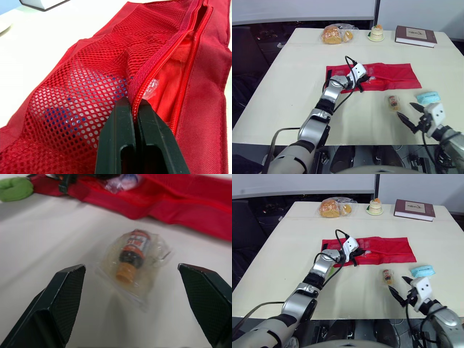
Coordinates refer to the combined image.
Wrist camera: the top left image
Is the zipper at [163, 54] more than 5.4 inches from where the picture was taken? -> nope
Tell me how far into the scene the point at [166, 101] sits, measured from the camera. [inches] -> approx. 4.7 inches
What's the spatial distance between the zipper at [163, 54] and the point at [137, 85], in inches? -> approx. 1.4 inches
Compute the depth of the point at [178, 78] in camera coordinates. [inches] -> approx. 5.2 inches
